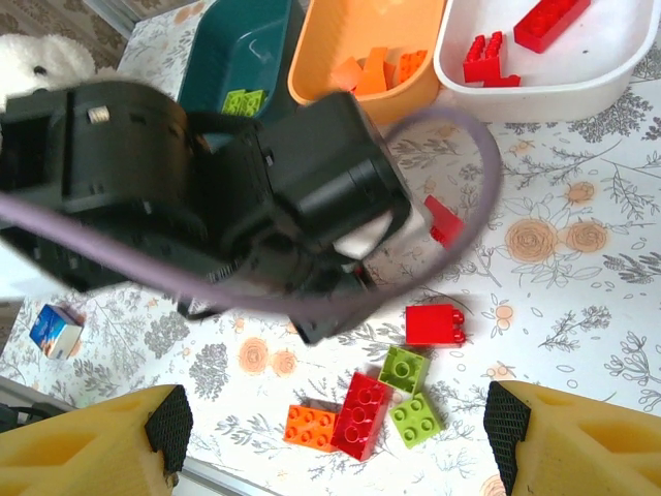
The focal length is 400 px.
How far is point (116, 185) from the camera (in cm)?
13.8
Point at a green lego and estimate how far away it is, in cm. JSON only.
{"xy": [416, 423], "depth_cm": 31.4}
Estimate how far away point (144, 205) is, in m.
0.14
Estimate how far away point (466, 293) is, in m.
0.35
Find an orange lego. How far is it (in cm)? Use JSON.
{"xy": [311, 426], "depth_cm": 35.2}
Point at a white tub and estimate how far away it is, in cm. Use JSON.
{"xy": [589, 85], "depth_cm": 29.4}
